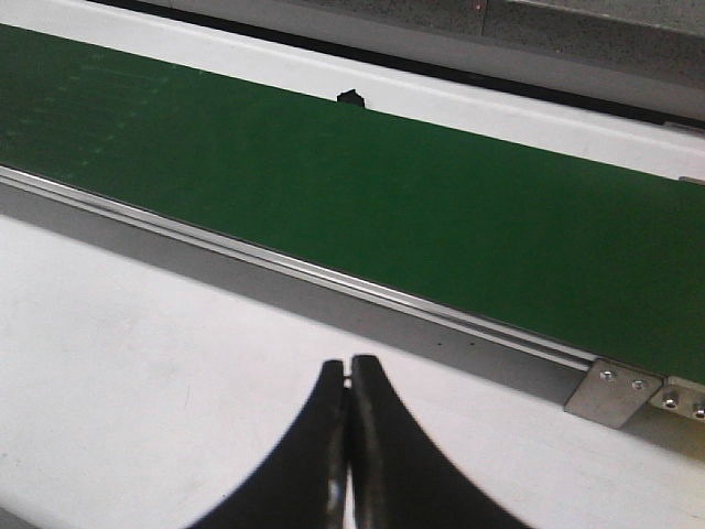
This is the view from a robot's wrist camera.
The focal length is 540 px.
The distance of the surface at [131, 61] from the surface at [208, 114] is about 0.10 m.
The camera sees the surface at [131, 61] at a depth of 0.47 m.
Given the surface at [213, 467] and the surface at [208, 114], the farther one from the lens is the surface at [208, 114].
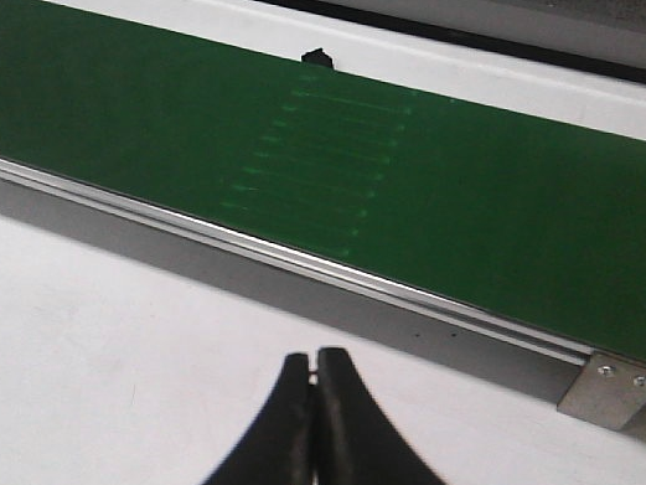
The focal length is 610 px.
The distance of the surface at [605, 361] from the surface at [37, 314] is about 0.33 m.
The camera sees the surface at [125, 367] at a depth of 0.36 m.
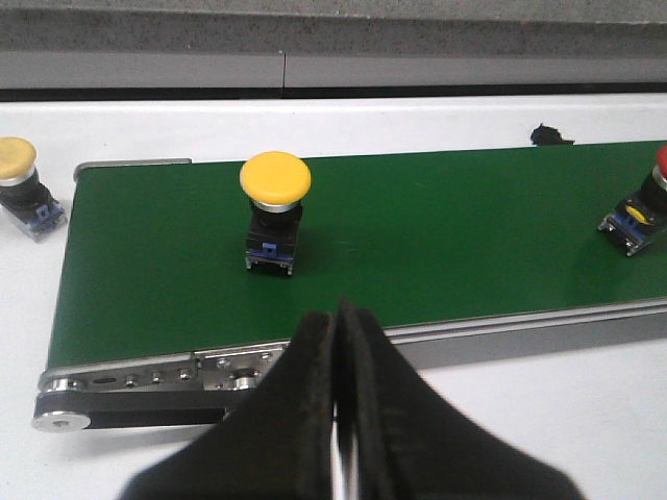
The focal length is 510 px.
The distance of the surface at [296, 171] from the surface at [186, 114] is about 0.28 m.
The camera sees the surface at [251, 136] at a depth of 0.50 m.
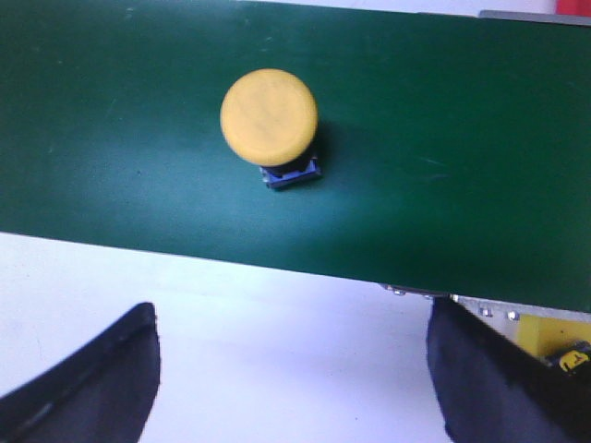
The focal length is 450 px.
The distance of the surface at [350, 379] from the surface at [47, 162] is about 0.23 m.
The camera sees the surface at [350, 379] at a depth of 0.31 m.
